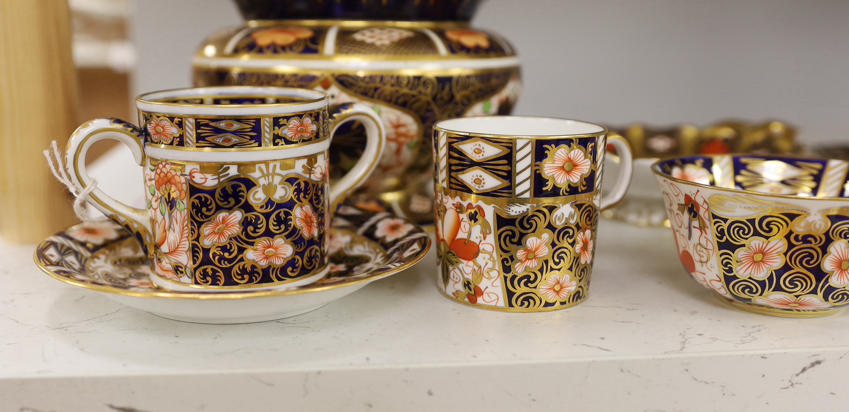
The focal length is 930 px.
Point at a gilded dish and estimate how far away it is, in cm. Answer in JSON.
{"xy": [132, 270], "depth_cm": 33.6}
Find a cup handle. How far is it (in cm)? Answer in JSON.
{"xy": [85, 180], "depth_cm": 30.4}
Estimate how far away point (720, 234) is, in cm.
29.7
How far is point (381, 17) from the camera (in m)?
0.378
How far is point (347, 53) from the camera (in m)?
0.357
